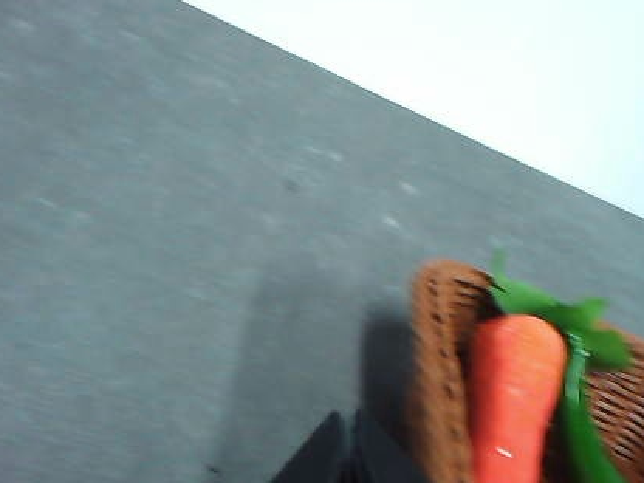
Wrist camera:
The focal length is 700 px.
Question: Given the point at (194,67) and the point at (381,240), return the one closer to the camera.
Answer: Looks like the point at (381,240).

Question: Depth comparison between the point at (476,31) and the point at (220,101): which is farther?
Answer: The point at (476,31) is the more distant one.

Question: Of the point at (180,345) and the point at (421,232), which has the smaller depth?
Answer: Closer: the point at (180,345)

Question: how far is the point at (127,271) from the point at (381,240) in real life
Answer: It's about 19.1 centimeters.

